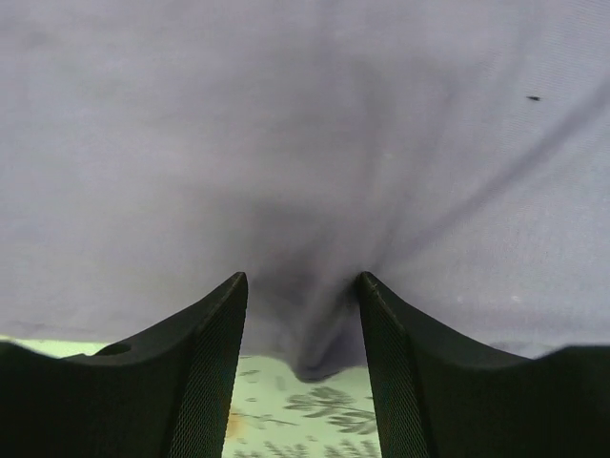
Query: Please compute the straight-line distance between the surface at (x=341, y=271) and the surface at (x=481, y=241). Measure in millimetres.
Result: 54
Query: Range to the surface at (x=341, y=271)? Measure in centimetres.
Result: 15.2
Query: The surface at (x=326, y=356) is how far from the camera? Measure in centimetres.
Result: 16.7
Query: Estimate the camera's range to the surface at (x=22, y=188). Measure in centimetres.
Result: 16.3
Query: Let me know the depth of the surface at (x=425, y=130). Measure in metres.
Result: 0.129
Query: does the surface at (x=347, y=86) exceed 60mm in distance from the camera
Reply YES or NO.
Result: YES.
